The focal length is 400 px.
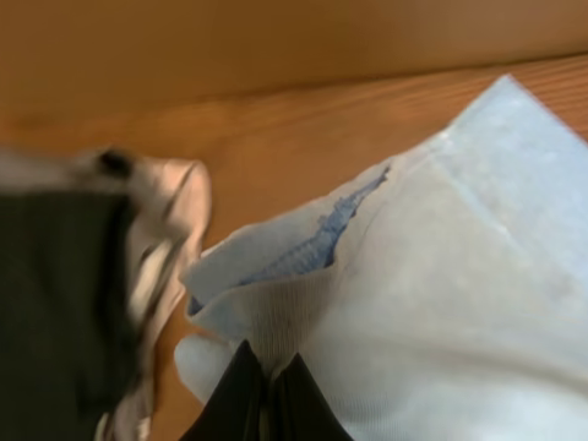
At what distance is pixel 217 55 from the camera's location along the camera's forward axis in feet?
1.235

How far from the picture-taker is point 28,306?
276 mm

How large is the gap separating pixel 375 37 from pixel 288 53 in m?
0.081

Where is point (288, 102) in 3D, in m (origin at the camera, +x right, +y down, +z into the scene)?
(-0.006, -0.129, 0.434)

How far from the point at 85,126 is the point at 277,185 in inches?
9.98

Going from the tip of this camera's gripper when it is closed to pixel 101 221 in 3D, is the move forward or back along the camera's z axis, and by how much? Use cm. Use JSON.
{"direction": "forward", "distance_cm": 20.2}

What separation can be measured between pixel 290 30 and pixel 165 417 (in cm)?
37.8

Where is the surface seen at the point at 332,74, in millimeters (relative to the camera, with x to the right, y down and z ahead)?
(40, -152, 416)

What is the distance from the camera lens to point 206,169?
430 mm

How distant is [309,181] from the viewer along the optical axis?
1.346 feet

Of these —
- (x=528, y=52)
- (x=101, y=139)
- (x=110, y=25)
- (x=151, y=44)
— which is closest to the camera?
(x=110, y=25)

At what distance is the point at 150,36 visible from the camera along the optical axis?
346mm

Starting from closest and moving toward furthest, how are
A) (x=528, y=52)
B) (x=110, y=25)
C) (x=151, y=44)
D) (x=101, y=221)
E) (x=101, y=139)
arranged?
(x=101, y=221)
(x=110, y=25)
(x=151, y=44)
(x=528, y=52)
(x=101, y=139)

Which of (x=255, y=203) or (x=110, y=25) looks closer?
(x=110, y=25)

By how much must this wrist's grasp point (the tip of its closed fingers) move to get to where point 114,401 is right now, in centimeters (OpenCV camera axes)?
(-12.4, 9.7, 18.5)

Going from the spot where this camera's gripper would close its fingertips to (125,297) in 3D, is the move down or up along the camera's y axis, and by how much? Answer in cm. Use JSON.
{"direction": "down", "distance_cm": 2.7}

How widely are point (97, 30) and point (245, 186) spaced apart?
196 mm

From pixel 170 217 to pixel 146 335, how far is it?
0.359 ft

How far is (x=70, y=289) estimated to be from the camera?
0.908ft

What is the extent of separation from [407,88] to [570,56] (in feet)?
0.510

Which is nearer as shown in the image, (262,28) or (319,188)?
(262,28)

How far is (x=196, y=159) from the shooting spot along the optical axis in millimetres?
435

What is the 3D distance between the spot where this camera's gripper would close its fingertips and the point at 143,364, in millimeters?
294

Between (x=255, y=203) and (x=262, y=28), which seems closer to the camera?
(x=262, y=28)

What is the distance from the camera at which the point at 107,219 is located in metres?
0.299

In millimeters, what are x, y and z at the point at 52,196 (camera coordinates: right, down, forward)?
(-197, -20, 312)

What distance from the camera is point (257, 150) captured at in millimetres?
427
